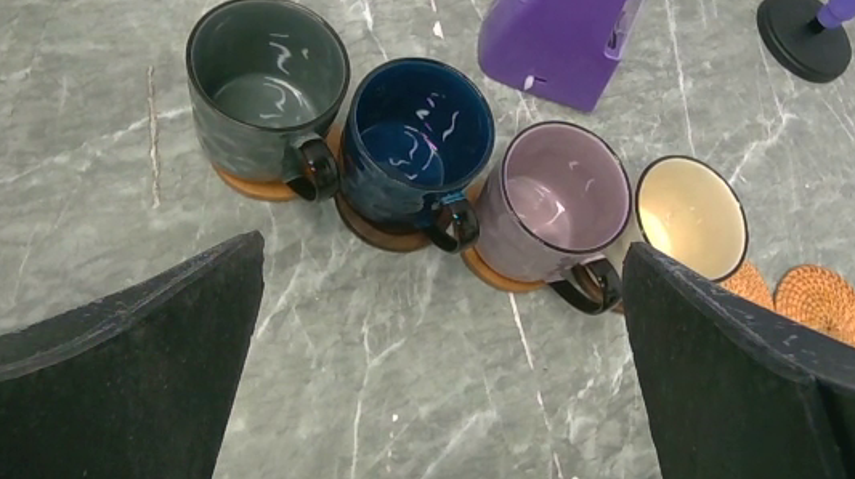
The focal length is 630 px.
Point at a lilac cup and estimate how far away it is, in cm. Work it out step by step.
Location: (555, 202)
Endpoints: (534, 281), (599, 138)
Size in pixels = sqrt((599 - 534)^2 + (281 - 138)^2) = 157 px
Real size ≈ 10.5 cm
Depth = focal length * real size / size in pixels = 630 * 10.5 / 157 = 42.1 cm
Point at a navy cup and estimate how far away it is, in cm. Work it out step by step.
Location: (421, 119)
Endpoints: (403, 229), (431, 61)
Size in pixels = sqrt((431 - 403)^2 + (229 - 61)^2) = 170 px
Real size ≈ 11.1 cm
Depth = focal length * real size / size in pixels = 630 * 11.1 / 170 = 41.1 cm
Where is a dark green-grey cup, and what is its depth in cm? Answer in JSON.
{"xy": [267, 63], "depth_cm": 41.1}
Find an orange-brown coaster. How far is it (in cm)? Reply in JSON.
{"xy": [815, 295], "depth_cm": 53.8}
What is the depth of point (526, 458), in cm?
40.8
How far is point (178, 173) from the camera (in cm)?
40.9
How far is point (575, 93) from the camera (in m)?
0.52
